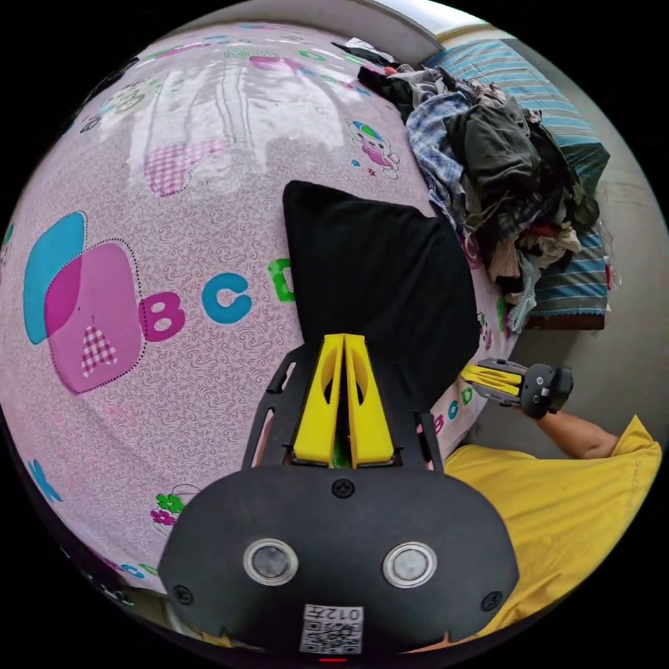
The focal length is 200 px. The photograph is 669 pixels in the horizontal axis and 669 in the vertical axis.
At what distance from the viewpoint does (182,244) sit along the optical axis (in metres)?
0.166

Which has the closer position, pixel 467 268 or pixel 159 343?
pixel 159 343

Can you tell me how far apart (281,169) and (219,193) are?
0.314 feet

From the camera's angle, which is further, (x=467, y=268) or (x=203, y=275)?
(x=467, y=268)

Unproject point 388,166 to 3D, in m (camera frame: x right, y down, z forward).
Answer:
(0.115, -0.387, 0.328)

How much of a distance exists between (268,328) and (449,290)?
0.361 metres

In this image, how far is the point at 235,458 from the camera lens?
0.205 metres

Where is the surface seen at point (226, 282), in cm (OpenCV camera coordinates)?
(-12.0, -6.3, 18.9)

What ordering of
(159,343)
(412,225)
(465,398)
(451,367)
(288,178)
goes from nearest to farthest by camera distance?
(159,343) → (288,178) → (412,225) → (451,367) → (465,398)

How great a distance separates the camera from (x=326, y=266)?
223 millimetres

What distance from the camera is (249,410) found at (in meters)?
0.208

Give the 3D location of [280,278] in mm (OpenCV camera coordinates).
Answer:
(-64, -70, 212)

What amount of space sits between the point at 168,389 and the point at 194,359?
49 mm

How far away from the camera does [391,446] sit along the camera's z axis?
0.210ft

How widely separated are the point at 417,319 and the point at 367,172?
0.294m

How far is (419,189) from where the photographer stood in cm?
38.1

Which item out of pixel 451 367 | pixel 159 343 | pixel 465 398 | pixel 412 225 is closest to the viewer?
pixel 159 343

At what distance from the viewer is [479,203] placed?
1.478 feet

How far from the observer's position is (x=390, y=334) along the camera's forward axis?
0.946 feet

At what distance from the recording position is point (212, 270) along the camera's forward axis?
183 millimetres

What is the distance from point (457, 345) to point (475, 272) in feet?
1.193

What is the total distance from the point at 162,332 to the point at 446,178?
0.653 m

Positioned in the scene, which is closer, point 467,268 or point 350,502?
point 350,502
